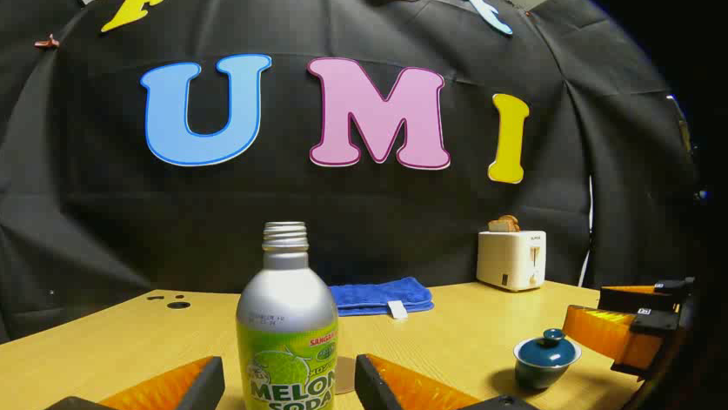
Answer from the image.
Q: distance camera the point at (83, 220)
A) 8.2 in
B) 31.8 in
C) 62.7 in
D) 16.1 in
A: D)
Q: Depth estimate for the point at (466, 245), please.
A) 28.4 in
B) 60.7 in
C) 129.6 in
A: A)
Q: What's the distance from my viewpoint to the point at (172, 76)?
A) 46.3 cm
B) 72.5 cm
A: A)
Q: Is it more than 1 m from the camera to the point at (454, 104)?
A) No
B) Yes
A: A)
